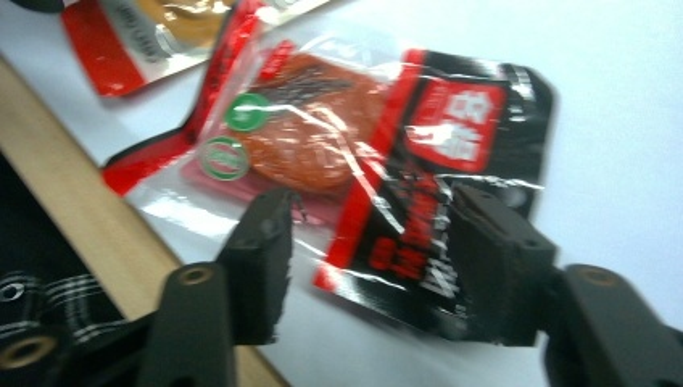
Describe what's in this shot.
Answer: A black gripper is over a shiny plastic packet on a white surface, with part of another packet at the top left and a light wood-coloured edge along the left.
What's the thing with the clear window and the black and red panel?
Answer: It's a sealed plastic packet, apparently of food.
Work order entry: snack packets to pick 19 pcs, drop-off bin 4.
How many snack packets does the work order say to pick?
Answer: The work order says to pick 19 pcs.
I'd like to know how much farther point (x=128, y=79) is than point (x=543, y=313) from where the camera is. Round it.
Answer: 9 centimetres
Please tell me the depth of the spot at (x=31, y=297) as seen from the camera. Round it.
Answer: 19 centimetres
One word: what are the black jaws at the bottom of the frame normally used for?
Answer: Gripping
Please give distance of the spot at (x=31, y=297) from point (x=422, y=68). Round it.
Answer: 24 centimetres
